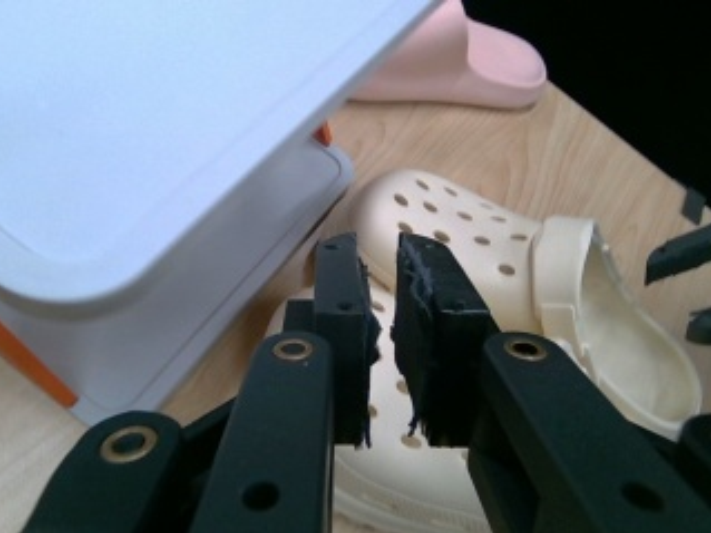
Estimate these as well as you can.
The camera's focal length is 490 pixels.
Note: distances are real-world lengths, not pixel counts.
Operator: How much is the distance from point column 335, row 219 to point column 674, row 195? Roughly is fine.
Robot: about 38cm
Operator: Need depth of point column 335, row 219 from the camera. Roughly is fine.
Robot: about 34cm
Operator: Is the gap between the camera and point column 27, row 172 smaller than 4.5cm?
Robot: no
